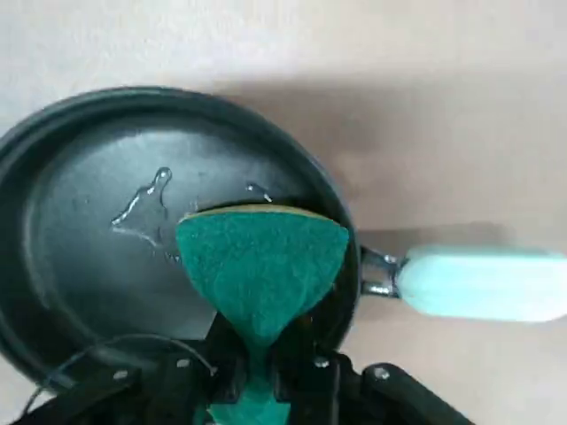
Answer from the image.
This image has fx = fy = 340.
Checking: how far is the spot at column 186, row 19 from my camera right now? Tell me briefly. Depth: 13.3 centimetres.
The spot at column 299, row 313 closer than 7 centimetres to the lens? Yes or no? no
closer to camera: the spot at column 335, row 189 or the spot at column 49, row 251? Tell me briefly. The spot at column 335, row 189 is closer to the camera.
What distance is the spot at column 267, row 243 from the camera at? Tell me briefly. Close to 12.7 centimetres.
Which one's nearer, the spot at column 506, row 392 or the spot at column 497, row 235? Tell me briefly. The spot at column 497, row 235 is the nearer one.
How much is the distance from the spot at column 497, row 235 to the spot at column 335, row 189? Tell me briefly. Around 10.0 centimetres, point to point.
